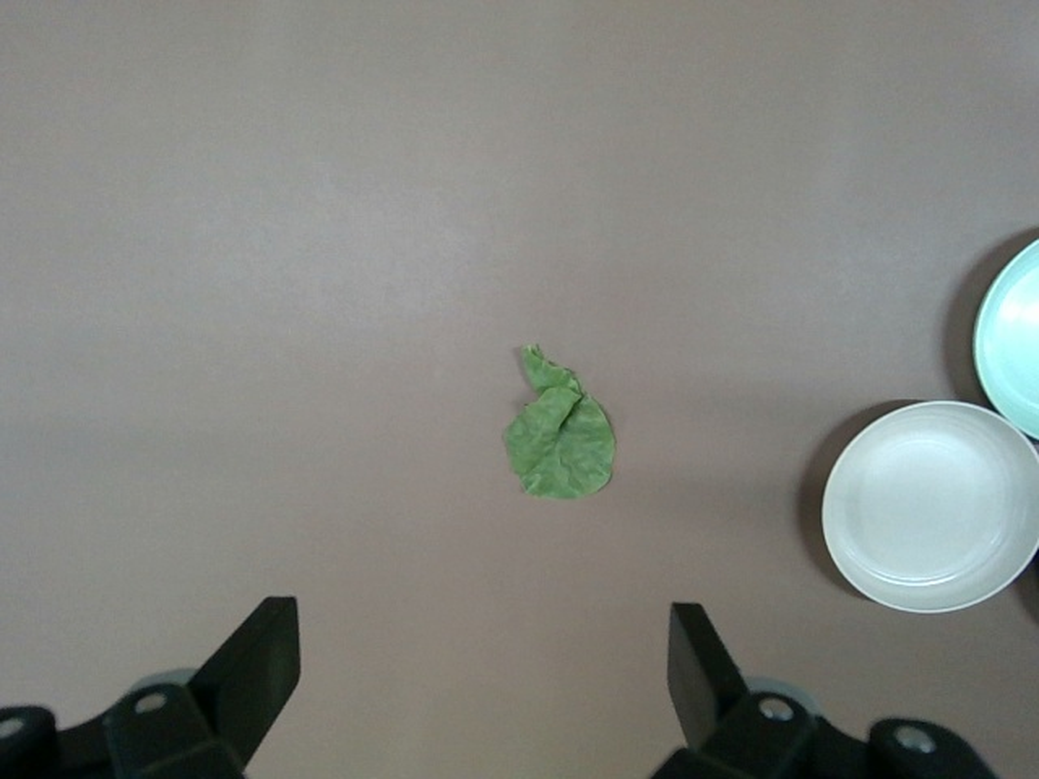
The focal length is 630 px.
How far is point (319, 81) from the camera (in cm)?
57.2
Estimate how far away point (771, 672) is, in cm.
61.8
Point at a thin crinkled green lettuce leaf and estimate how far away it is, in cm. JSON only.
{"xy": [560, 445], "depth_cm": 59.6}
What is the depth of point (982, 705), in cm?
60.9
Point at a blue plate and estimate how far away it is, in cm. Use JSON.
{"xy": [1008, 317], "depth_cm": 55.2}
